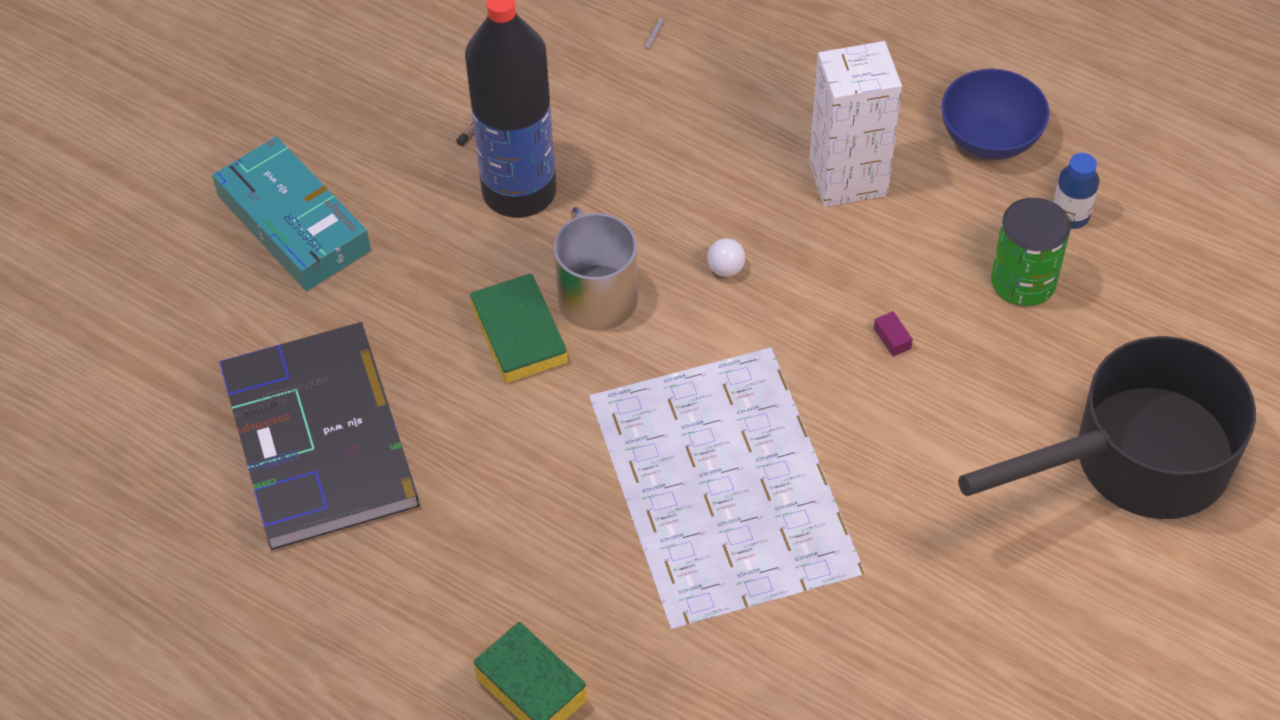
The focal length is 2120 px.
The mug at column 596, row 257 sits 2.39 m from the camera.
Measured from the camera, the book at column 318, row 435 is 2.26 m away.
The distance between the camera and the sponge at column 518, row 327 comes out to 2.33 m.
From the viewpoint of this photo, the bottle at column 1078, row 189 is 2.37 m away.
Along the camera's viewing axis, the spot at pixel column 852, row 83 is 2.30 m out.
